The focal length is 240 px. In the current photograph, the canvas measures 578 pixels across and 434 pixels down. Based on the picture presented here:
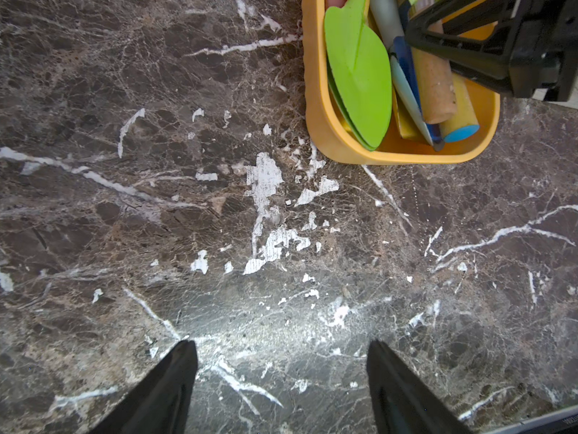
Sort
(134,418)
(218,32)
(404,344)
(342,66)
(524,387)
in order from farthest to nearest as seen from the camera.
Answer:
(524,387)
(404,344)
(218,32)
(342,66)
(134,418)

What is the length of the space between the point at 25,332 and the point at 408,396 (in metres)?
0.25

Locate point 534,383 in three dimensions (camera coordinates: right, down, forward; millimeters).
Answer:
(307, 195, 314)

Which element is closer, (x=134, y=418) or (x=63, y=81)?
(x=134, y=418)

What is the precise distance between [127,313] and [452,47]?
0.29 meters

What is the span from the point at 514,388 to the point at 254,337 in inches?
13.05

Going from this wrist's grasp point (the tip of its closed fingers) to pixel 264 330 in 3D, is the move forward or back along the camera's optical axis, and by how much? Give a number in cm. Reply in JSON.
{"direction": "forward", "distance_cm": 12.4}

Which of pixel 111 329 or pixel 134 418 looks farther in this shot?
pixel 111 329

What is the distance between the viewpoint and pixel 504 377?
0.30 metres

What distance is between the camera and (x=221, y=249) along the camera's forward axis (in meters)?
0.21

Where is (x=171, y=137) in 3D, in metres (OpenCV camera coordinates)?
(-0.098, -0.062, 0.199)

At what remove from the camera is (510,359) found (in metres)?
0.30

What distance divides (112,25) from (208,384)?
0.937 feet

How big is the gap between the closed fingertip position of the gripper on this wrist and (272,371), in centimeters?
15.0

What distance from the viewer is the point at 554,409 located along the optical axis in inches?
12.70

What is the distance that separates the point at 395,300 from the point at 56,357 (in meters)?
0.30

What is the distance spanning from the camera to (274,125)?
8.82 inches

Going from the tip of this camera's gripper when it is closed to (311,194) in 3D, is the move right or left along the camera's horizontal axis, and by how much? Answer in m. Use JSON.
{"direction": "right", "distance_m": 0.024}

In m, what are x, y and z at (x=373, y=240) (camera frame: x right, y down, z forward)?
(0.086, 0.022, 0.252)

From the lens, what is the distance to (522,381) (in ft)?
1.01

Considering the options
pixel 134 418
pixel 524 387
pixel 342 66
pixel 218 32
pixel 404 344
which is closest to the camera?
pixel 134 418

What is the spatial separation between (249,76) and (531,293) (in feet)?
1.35

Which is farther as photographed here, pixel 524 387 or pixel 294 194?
pixel 524 387

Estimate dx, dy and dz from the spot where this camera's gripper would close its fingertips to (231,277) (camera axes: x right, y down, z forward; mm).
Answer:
(-48, -1, 116)

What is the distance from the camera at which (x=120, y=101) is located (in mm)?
189

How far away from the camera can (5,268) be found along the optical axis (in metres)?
0.17

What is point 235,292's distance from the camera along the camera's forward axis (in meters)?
0.21
